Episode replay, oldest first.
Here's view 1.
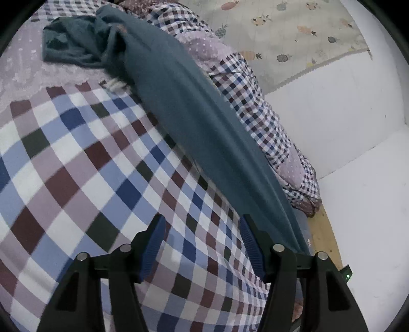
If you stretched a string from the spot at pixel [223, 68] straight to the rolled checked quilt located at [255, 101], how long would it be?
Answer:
About 23.0 cm, straight-line.
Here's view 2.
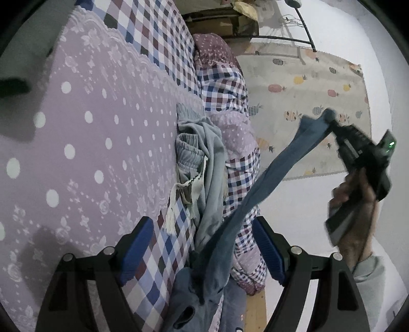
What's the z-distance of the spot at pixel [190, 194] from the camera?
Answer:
About 32.3 cm.
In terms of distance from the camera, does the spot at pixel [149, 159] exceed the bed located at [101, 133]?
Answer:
yes
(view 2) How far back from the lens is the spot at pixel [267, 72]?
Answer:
96.5 cm from the camera.
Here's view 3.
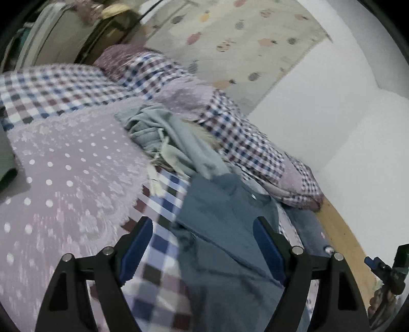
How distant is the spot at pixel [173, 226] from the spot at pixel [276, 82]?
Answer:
I get 136.7 cm.
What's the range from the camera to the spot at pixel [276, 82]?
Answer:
It's 103.9 cm away.
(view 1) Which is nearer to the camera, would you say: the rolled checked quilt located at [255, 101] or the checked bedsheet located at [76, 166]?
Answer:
Closer: the checked bedsheet
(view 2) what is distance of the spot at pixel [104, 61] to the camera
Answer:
Its depth is about 9.4 cm.
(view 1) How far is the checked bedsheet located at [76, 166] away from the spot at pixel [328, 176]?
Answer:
Estimated: 189.8 cm.
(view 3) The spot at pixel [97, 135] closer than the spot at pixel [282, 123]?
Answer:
yes
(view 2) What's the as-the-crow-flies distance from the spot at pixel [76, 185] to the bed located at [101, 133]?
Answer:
They're about 4.9 cm apart.
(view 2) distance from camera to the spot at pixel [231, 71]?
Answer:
About 56.8 cm from the camera.
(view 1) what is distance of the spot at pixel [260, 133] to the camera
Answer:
The spot at pixel [260, 133] sits about 75.0 cm away.
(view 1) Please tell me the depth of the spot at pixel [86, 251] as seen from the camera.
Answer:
I'd say 8.6 cm.
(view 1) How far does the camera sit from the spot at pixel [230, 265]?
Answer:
Estimated at 25.5 cm.
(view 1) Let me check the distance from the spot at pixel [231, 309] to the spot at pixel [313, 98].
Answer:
Somewhere around 144.3 cm.
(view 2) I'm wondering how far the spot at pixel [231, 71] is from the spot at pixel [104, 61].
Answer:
Just about 63.4 cm.
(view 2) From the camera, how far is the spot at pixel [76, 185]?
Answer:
The depth is 7.7 cm.
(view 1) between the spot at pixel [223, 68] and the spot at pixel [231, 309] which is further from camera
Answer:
The farther one is the spot at pixel [223, 68].
